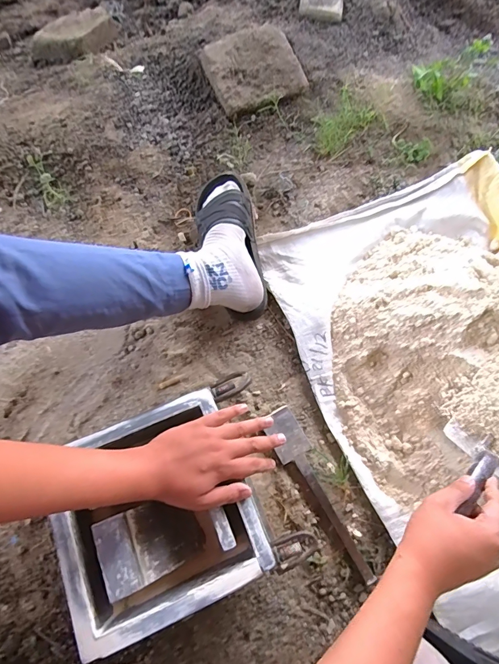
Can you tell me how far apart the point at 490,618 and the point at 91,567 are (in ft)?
1.826

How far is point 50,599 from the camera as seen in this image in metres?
0.541

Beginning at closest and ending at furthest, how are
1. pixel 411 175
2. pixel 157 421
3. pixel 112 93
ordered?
pixel 157 421
pixel 411 175
pixel 112 93

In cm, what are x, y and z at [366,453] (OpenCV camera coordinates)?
(19.2, 20.1, 61.2)

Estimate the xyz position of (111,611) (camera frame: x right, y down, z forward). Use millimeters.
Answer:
(-177, 360, 478)

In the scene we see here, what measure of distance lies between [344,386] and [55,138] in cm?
79.7

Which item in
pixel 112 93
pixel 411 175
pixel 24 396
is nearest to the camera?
pixel 24 396

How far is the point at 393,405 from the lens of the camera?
0.631m

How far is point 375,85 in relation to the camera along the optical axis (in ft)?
2.808

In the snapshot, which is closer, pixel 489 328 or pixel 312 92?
pixel 489 328

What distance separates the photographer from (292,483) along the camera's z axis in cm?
60.2

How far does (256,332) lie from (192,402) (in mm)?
214

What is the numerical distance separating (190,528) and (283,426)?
8.17 inches

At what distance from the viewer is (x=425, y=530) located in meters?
0.396

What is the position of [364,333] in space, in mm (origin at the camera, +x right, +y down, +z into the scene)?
(199, 2, 644)

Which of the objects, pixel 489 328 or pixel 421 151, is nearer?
pixel 489 328

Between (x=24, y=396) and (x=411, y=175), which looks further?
(x=411, y=175)

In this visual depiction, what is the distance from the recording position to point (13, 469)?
320mm

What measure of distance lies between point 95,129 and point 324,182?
1.689 ft

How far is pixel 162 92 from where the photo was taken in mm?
904

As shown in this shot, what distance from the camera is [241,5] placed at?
1.055 meters

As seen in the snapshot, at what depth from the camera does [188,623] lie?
0.542 metres

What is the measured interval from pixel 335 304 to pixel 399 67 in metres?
0.659
